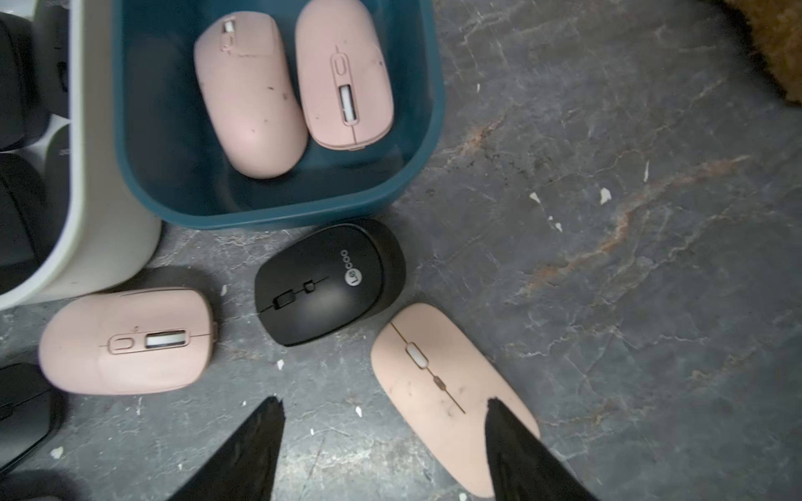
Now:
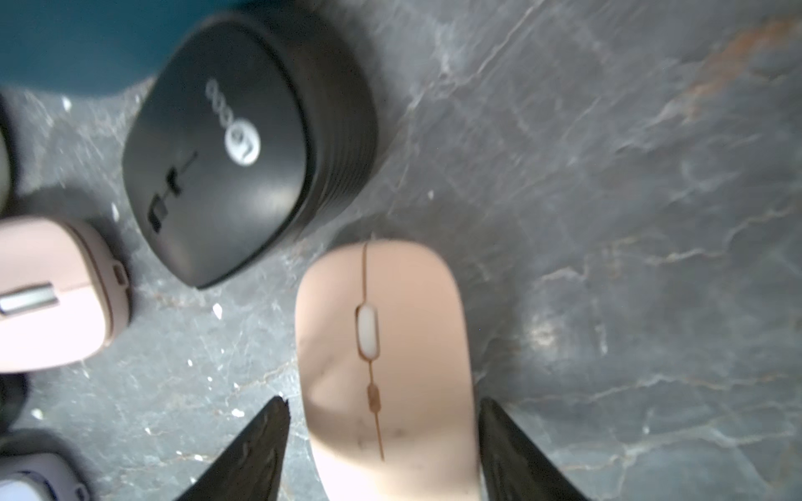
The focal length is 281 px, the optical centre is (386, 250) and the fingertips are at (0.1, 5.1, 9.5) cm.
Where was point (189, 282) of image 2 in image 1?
[280, 341]
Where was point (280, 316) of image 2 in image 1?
[325, 371]
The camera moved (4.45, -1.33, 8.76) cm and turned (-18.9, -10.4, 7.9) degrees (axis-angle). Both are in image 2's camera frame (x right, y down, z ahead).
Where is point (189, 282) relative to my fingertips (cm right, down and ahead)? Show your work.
Match in image 1: (280, 341)
Lens distortion: small
With the camera's turn undone = (280, 341) rotated by (18.9, 10.4, -7.9) degrees = (345, 252)
Parallax in x = 345 - 189 = 156 px
Pixels from centre = 345 - 386 = -41 px
Depth = (focal length × move right - pixels from centre × move ahead) / parallax = (281 × 4.45 - (-41) × 8.76) / 156 = (1250.45 - (-359.16)) / 156 = 1609.61 / 156 = 10.3 cm
Right of the camera = (x - centre x) × depth / focal length = (189 - 386) × 10.3 / 281 = -7.2 cm
Down from the camera = (y - centre y) × depth / focal length = (282 - 250) × 10.3 / 281 = 1.2 cm
Offset = (right, down, depth) - fingertips = (-7.2, 1.2, 10.3) - (0.1, 5.1, 9.5) = (-7.3, -3.9, 0.8) cm
Between the fingers? no
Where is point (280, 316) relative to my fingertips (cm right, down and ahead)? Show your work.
Match in image 1: (325, 371)
Lens distortion: small
With the camera's turn undone = (325, 371) rotated by (18.9, 10.4, -7.9) degrees = (389, 274)
Parallax in x = 389 - 280 = 109 px
Pixels from centre = 389 - 386 = 3 px
Depth = (focal length × move right - pixels from centre × move ahead) / parallax = (281 × 4.45 - 3 × 8.76) / 109 = (1250.45 - 26.28) / 109 = 1224.17 / 109 = 11.2 cm
Right of the camera ≈ -4.2 cm
Down from the camera ≈ 2.4 cm
Offset = (right, down, depth) - fingertips = (-4.2, 2.4, 11.2) - (0.1, 5.1, 9.5) = (-4.3, -2.7, 1.7) cm
Between the fingers? no
